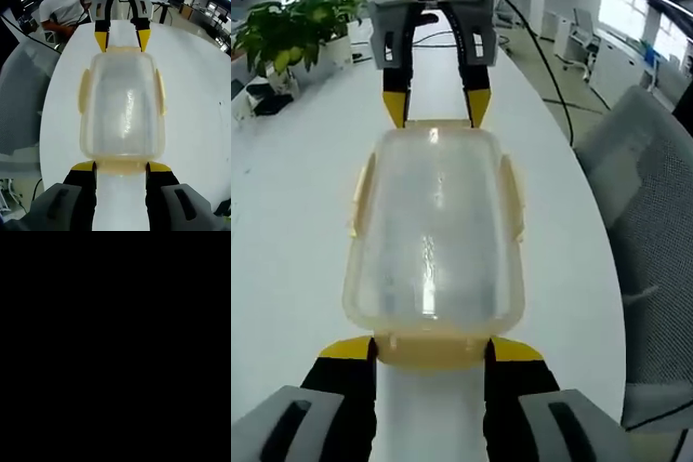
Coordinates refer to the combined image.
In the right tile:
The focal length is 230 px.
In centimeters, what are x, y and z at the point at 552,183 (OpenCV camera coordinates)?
(12.8, -6.6, 30.2)

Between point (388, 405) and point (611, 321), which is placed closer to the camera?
point (388, 405)

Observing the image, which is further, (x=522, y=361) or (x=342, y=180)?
(x=342, y=180)

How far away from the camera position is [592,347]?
0.20 meters

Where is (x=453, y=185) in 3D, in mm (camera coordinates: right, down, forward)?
(-7, -38, 191)

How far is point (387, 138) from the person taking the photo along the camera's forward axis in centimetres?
18.3

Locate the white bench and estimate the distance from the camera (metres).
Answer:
(251, 246), 0.224 metres

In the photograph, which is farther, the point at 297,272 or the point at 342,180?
the point at 342,180

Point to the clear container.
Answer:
(437, 236)

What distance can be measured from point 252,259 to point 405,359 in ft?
0.93

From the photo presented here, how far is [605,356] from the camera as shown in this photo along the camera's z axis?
199 mm

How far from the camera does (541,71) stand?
2319 millimetres

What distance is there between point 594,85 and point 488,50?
125.09 inches

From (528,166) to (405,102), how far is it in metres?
0.20

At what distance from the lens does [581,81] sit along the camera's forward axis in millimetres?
2348

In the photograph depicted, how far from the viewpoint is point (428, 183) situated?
18.8cm

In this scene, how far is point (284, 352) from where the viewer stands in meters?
0.17

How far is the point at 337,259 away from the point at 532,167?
28.5cm

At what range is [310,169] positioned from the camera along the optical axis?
29.1cm
